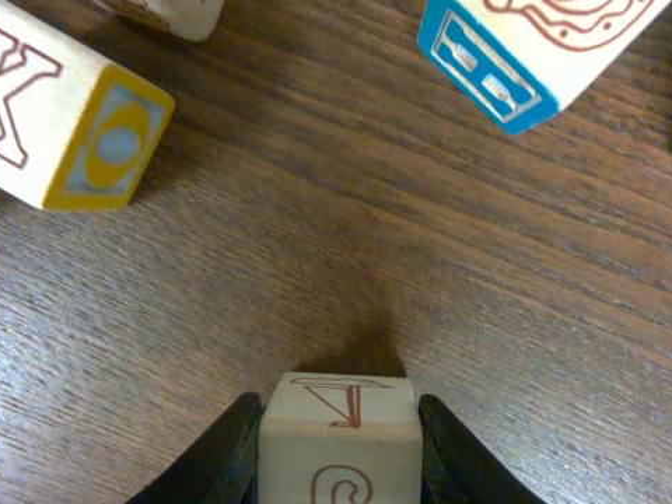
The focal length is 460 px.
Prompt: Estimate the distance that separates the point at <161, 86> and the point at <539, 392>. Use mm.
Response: 117 millimeters

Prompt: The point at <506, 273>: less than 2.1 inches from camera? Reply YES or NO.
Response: NO

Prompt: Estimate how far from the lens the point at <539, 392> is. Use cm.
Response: 10.9 centimeters

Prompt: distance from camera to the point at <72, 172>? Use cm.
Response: 8.4 centimeters

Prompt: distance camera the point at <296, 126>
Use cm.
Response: 10.7 centimeters

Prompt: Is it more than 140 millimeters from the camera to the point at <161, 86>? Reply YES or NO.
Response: NO

